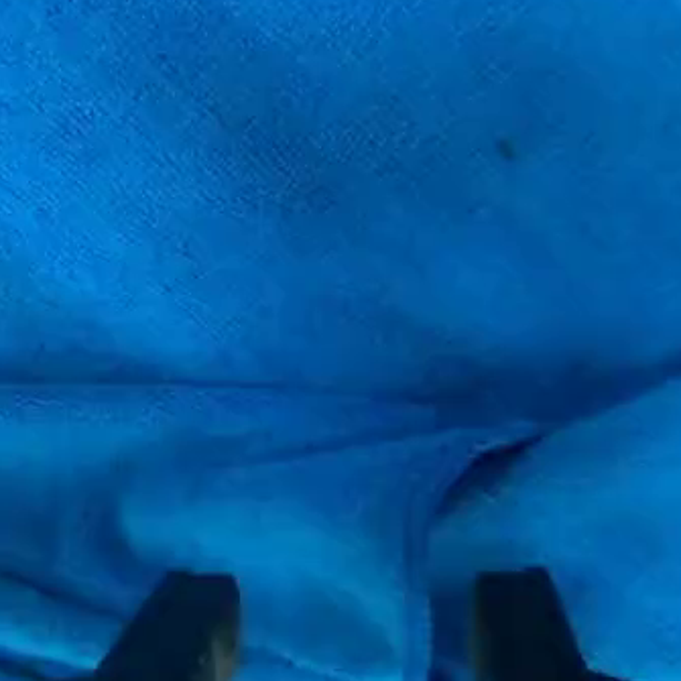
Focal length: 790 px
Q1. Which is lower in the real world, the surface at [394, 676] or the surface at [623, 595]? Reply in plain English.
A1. It's the surface at [623, 595].

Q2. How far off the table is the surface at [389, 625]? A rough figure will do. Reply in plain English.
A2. Its height is 4 cm.

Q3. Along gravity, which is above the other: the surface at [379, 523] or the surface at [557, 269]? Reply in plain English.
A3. The surface at [379, 523] is higher.

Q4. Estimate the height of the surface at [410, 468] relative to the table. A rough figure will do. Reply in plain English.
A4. It's 3 cm up.

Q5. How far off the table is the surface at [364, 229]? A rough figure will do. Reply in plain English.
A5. It's 0 cm up.

